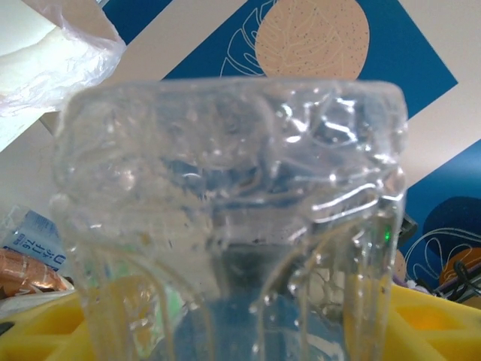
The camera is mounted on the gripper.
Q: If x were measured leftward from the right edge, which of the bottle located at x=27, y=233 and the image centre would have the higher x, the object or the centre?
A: The object
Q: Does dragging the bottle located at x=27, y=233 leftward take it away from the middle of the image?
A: Yes
